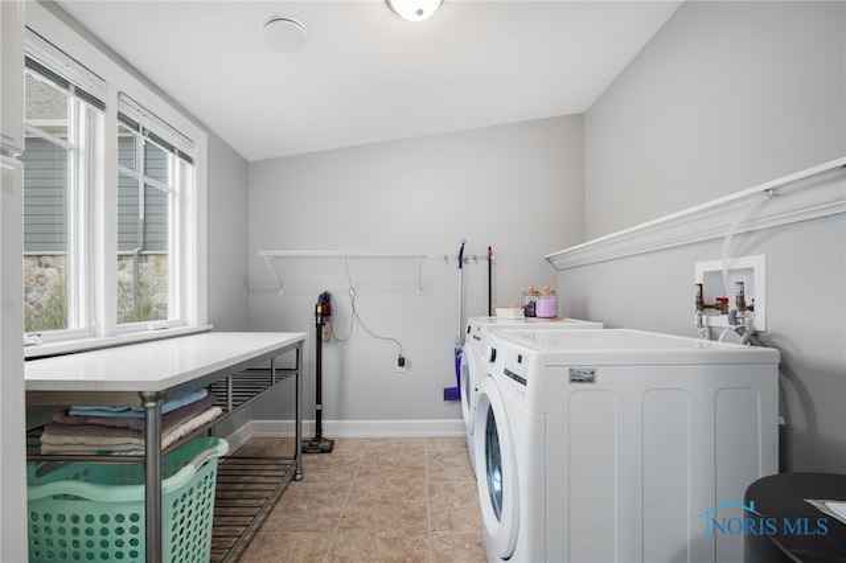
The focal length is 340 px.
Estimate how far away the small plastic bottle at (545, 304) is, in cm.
222.1
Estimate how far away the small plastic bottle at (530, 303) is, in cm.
230.3
